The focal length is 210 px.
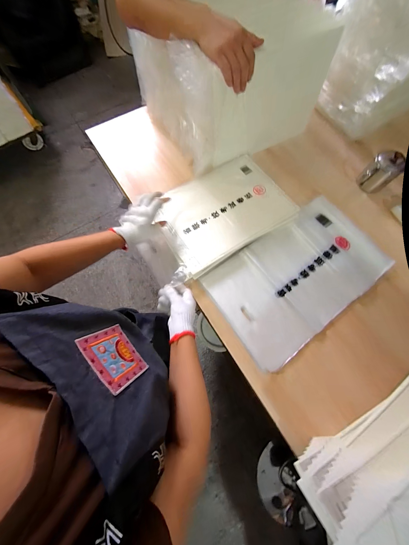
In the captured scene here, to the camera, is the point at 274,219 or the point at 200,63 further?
the point at 274,219

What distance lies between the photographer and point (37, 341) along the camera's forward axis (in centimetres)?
21.6

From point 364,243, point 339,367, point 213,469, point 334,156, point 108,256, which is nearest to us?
point 339,367

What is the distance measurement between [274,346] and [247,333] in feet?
0.236

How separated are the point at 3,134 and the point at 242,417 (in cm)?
242.0

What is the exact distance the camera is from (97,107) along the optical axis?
200.0 centimetres

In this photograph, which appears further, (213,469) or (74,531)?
(213,469)

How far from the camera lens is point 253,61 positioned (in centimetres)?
47.7

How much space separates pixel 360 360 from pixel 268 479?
3.292 ft

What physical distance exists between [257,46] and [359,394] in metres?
0.830

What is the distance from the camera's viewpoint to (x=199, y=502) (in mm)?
1133

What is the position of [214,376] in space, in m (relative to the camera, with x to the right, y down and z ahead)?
(0.061, 0.618, 1.251)

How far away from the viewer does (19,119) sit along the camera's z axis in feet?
4.719

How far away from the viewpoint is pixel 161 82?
2.140ft

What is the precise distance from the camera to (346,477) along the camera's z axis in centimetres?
31.9

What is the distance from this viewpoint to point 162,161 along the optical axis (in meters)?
0.728

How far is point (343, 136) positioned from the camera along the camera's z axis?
2.400 ft

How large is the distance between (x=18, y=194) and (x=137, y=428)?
90.47 inches

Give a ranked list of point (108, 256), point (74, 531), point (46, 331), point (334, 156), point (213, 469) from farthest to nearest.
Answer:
point (108, 256) → point (213, 469) → point (334, 156) → point (46, 331) → point (74, 531)

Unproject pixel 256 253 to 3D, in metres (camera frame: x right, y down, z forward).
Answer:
(0.148, -0.054, 0.595)

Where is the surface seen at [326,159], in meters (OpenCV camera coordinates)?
(0.409, -0.377, 0.702)

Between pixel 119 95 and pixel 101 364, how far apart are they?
2.625 metres

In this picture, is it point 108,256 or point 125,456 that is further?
point 108,256
